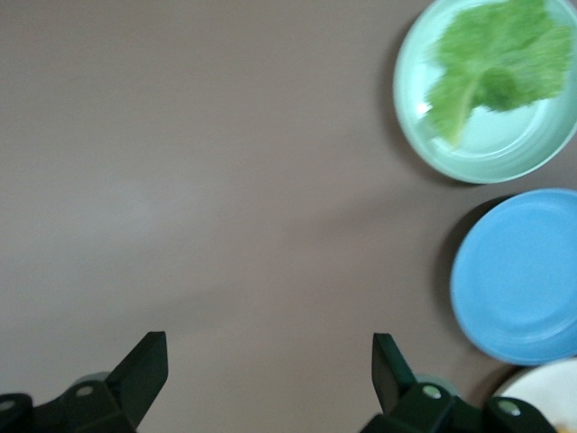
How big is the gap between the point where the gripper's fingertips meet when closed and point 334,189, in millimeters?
250

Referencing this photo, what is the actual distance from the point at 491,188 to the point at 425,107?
0.392 ft

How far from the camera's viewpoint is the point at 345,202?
0.39 meters

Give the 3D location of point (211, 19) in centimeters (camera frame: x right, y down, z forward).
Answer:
(-8.3, -20.9, 36.0)

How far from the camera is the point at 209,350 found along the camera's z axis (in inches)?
16.27

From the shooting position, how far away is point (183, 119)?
375 millimetres

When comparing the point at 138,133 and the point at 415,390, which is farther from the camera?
the point at 138,133

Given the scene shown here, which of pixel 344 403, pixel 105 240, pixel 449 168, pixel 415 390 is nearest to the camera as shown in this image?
pixel 415 390

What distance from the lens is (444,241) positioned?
398mm

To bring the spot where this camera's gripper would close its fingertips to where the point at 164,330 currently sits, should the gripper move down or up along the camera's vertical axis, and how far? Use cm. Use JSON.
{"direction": "down", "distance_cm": 6.7}

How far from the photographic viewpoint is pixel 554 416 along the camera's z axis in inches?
16.60

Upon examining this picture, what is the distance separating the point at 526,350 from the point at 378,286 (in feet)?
0.60

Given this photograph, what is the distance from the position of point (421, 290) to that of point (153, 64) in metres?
0.39

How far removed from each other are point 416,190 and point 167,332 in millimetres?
329

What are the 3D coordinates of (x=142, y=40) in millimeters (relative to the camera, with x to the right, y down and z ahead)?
(-155, -189, 362)

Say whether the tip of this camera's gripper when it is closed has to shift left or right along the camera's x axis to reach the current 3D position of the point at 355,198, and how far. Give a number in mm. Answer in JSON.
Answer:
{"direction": "right", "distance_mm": 82}

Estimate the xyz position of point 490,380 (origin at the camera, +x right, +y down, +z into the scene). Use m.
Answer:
(0.244, 0.195, 0.423)

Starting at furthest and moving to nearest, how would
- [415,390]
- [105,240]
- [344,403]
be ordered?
[344,403]
[105,240]
[415,390]

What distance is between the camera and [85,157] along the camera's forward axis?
14.93 inches

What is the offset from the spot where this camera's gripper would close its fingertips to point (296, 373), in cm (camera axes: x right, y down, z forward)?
(1.6, 12.2, 25.5)

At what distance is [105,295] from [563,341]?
529 millimetres

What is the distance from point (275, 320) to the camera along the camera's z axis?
40.9cm

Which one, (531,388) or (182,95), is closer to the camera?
(182,95)

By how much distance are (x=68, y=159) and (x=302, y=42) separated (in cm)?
28.3

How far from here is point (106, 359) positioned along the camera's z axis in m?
0.41

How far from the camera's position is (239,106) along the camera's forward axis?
0.37 m
